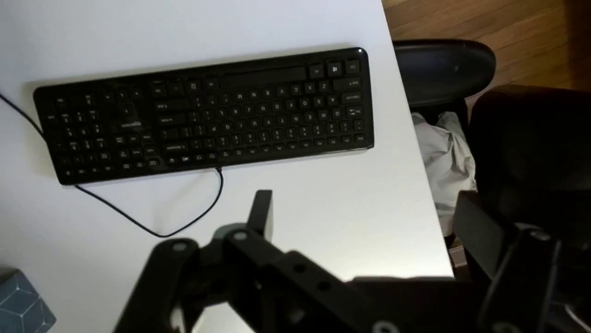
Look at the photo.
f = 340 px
the keyboard at (208, 115) range from camera: 18 inches
range to pixel (422, 291): 4 inches
camera depth of pixel (312, 234): 21 inches
pixel (382, 176) z-depth: 20 inches
pixel (6, 158) depth estimate: 19 inches
deeper of pixel (21, 196) and pixel (231, 17): Pixel (21, 196)
depth at pixel (187, 35): 17 inches
